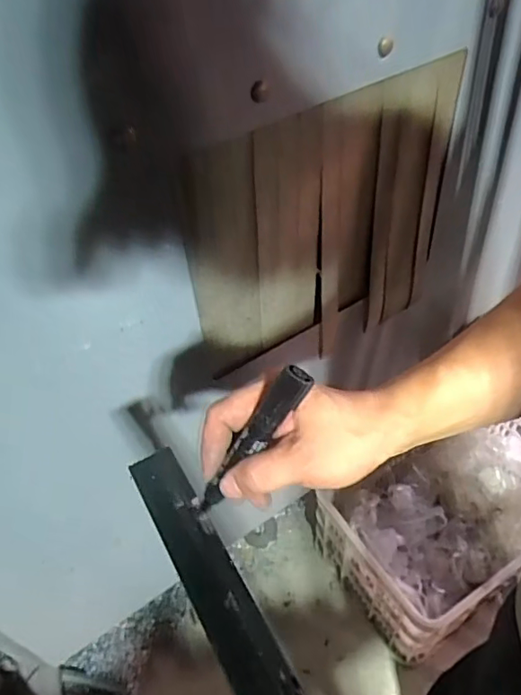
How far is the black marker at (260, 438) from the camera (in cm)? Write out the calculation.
Edges: (304, 370), (197, 511)
Real span across the view ≈ 11.8 cm
Span in pixels = √((304 − 197)² + (511 − 370)²) = 177 px
Focal length ≈ 540 px
Distance from the camera = focal length × real span ÷ span in pixels = 540 × 11.8 ÷ 177 = 36.0 cm
